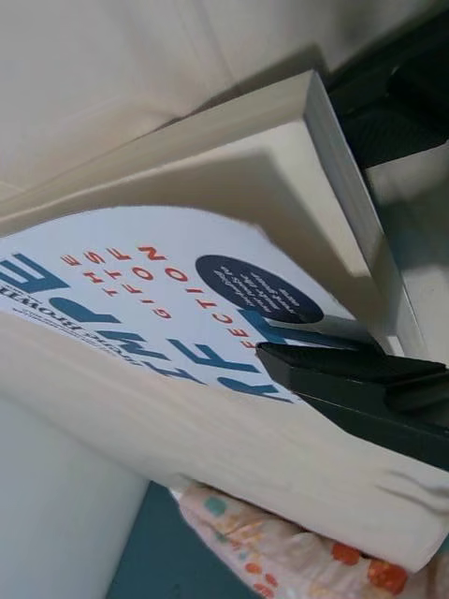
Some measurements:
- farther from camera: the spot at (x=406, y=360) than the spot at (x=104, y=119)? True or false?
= false
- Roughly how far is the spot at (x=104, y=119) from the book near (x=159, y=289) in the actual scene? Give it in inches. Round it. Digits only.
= 2
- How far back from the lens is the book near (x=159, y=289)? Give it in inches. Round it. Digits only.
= 5
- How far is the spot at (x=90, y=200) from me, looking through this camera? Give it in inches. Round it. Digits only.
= 4
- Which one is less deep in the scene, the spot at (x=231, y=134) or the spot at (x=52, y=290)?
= spot at (x=231, y=134)
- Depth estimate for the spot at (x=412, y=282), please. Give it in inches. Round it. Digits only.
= 5
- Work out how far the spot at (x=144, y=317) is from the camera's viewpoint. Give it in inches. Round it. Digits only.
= 6
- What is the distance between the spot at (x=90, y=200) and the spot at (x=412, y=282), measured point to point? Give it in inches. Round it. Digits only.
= 4
